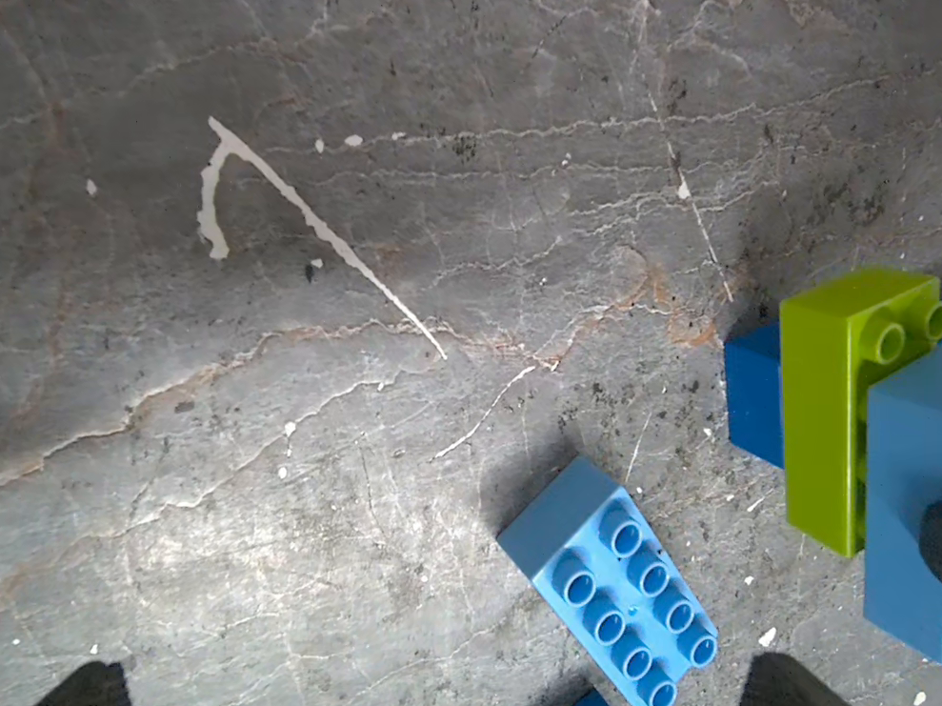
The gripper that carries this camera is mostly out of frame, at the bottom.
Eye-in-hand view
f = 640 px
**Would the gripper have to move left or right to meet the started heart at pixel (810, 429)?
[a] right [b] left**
a

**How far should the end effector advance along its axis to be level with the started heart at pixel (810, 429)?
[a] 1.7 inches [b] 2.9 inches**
b

